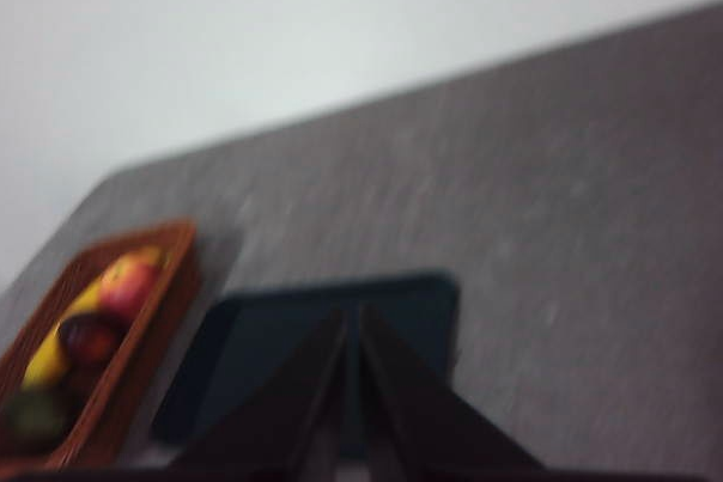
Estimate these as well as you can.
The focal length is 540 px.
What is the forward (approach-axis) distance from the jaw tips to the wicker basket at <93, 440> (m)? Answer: Roughly 0.244 m ahead of the tips.
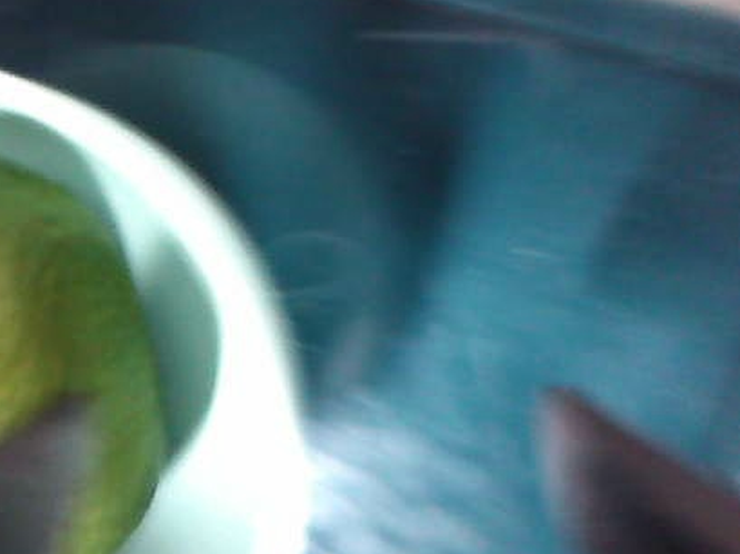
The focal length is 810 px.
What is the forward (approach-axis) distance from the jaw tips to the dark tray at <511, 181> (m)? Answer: Roughly 0.039 m ahead of the tips.
